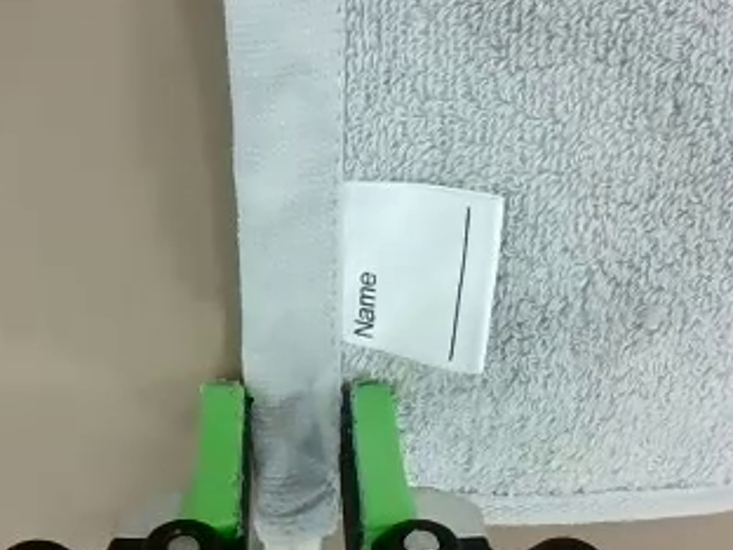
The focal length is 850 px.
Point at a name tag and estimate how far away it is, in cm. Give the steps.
Location: (421, 278)
Opposite edges: (342, 265), (494, 285)
Size in pixels = √((494 − 342)² + (285 − 265)²) = 153 px
Real size ≈ 2.6 cm
Depth = focal length × real size ÷ size in pixels = 850 × 2.6 ÷ 153 = 14.4 cm
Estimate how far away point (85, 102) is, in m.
0.14
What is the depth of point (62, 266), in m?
0.15
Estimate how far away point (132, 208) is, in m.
0.14
